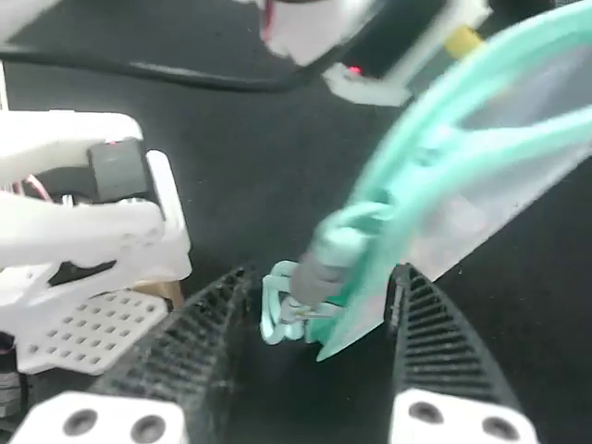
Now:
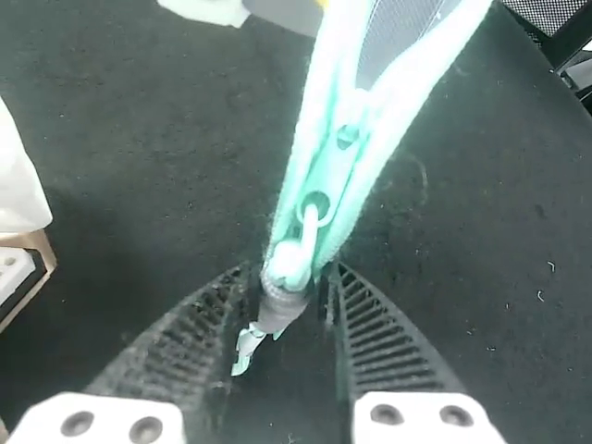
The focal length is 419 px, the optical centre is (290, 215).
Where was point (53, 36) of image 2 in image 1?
[198, 109]
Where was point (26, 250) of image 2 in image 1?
[164, 299]
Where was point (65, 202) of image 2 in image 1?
[193, 255]
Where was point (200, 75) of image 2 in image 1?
[318, 148]
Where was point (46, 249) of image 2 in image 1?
[176, 297]
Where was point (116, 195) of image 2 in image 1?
[235, 253]
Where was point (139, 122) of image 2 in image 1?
[261, 188]
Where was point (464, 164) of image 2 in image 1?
[582, 255]
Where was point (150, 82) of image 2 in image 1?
[274, 153]
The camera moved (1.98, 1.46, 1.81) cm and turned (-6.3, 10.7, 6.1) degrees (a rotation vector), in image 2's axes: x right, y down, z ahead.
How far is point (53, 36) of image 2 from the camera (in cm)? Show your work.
In image 1: (198, 109)
Lens distortion: small
With the camera's turn undone = (198, 109) rotated by (6.3, -10.7, -6.1) degrees = (92, 66)
Shift in x = 92 - 53 = 39 px
Pixels from centre = 92 - 290 = -198 px
Depth = (focal length * move right - pixels from centre * move ahead) / shift = (419 * 1.98 - (-198) * 1.81) / 39 = (829.62 - (-358.38)) / 39 = 1188 / 39 = 30.5 cm
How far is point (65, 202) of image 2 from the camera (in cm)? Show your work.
In image 1: (193, 255)
Lens distortion: small
With the camera's turn undone = (193, 255) rotated by (6.3, -10.7, -6.1) degrees = (109, 225)
Shift in x = 109 - 65 = 44 px
Pixels from centre = 109 - 290 = -181 px
Depth = (focal length * move right - pixels from centre * move ahead) / shift = (419 * 1.98 - (-181) * 1.81) / 44 = (829.62 - (-327.61)) / 44 = 1157.23 / 44 = 26.3 cm
